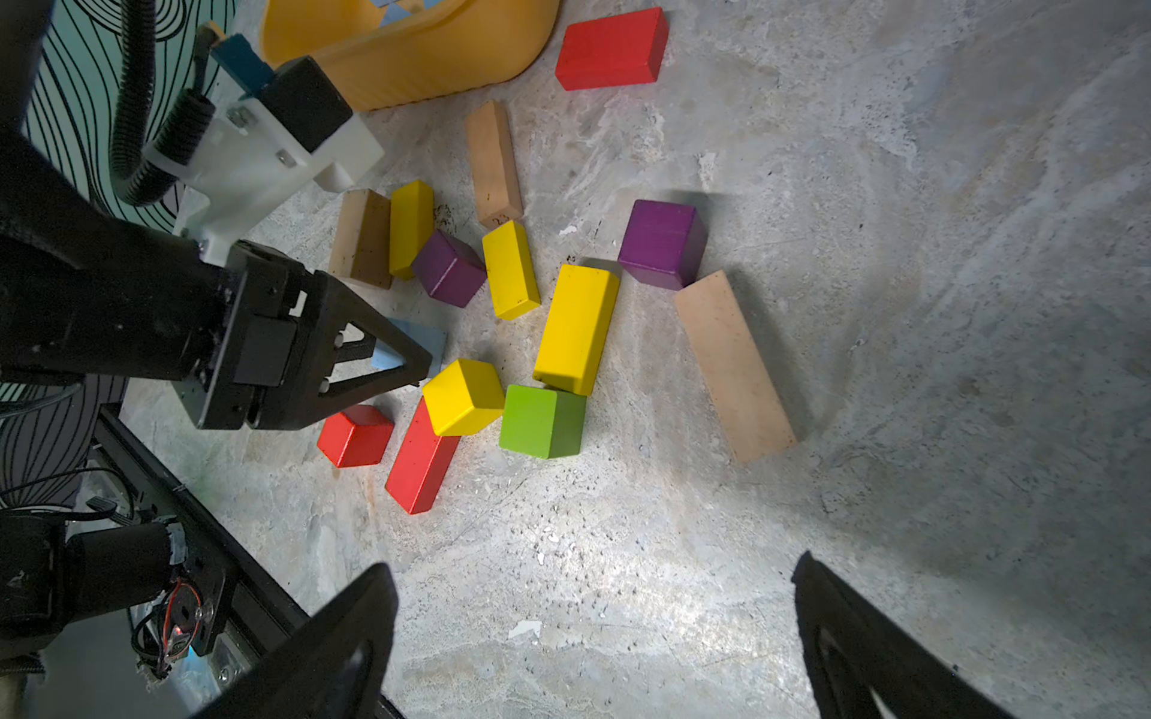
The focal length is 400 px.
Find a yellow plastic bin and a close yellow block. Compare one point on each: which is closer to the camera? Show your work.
Yellow plastic bin: pixel (461, 46), depth ≈ 24.2 cm
Close yellow block: pixel (569, 355), depth ≈ 20.7 cm
Comparison: 20.7 < 24.2
Closer: close yellow block
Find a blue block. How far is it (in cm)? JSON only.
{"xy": [429, 338], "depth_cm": 26.8}
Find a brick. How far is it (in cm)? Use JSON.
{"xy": [753, 417], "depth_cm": 16.7}
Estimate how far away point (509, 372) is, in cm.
24.0
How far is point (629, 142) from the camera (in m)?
0.23
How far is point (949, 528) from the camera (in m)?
0.15
